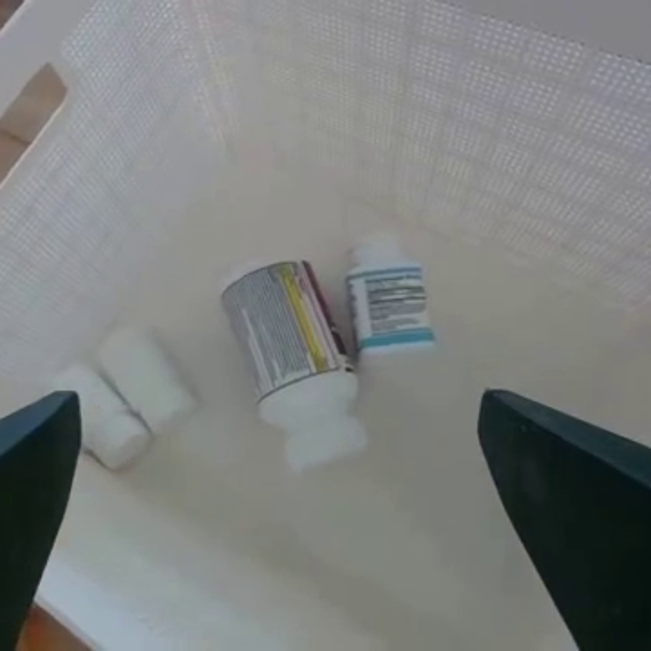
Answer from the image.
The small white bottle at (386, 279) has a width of 51 mm.
